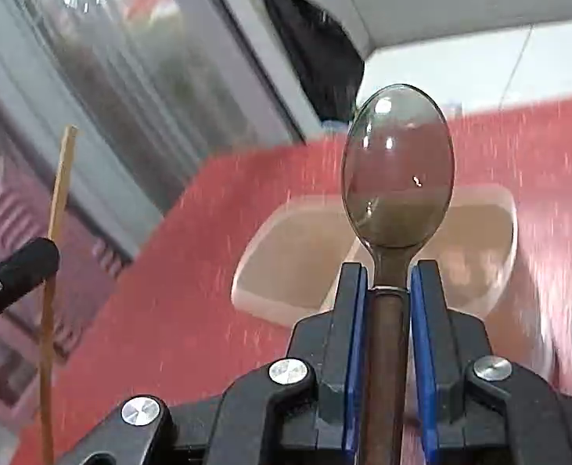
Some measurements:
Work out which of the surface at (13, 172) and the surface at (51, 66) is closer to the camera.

the surface at (51, 66)

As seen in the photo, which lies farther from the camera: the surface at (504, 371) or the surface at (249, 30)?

the surface at (249, 30)

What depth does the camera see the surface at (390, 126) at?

4.8 in

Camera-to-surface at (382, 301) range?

4.4 in

